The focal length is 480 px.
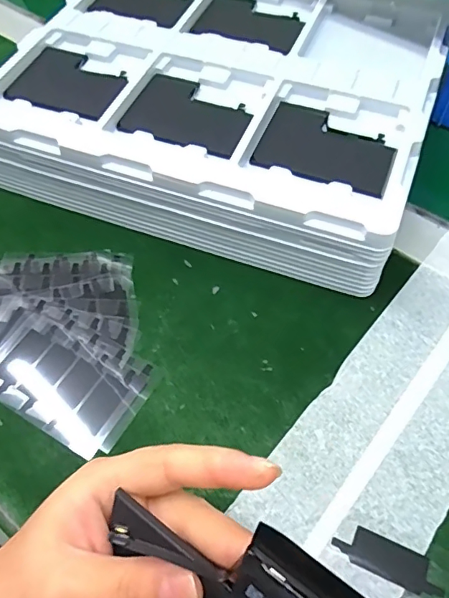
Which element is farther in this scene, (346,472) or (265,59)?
(265,59)

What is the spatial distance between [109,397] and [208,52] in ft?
0.883

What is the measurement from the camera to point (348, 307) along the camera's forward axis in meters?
0.327

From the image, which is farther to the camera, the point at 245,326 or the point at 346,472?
the point at 245,326

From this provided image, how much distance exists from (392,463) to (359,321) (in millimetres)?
93

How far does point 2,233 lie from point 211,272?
16.4 centimetres

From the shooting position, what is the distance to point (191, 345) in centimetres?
31.0

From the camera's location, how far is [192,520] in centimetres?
16.8

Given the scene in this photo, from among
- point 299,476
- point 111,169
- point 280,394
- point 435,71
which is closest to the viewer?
point 299,476

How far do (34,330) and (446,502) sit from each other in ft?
0.877

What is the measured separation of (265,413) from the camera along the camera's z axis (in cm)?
28.5

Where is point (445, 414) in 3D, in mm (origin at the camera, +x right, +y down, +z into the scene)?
(131, 69, 284)

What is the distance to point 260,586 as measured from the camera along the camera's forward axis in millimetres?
143

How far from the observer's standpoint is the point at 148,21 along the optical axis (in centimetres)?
39.8

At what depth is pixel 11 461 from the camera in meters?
0.268

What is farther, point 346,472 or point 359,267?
point 359,267

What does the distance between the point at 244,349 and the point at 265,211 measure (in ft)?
0.287

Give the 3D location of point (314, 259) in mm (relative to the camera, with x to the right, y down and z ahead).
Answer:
(59, -26, 316)

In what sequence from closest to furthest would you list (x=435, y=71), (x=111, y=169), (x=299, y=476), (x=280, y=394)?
(x=299, y=476) → (x=280, y=394) → (x=111, y=169) → (x=435, y=71)

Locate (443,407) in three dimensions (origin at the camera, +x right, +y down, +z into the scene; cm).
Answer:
(13.0, 6.5, 28.7)

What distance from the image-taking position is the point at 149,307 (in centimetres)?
32.6

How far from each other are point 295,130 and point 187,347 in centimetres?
18.9

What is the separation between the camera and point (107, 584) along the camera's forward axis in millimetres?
158
